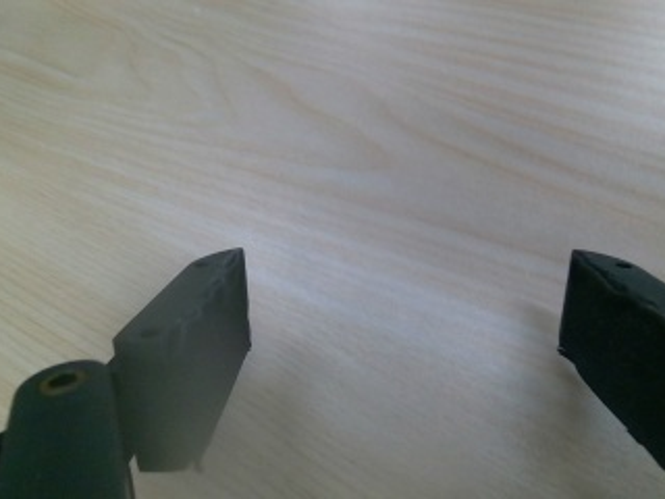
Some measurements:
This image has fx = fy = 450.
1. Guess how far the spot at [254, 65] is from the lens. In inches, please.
6.7 in.
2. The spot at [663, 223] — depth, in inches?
4.6 in.
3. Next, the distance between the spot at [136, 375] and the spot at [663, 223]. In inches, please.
5.1 in.
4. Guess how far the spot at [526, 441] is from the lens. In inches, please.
3.9 in.
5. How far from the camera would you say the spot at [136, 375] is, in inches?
2.6 in.
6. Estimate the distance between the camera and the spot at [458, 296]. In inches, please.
4.6 in.
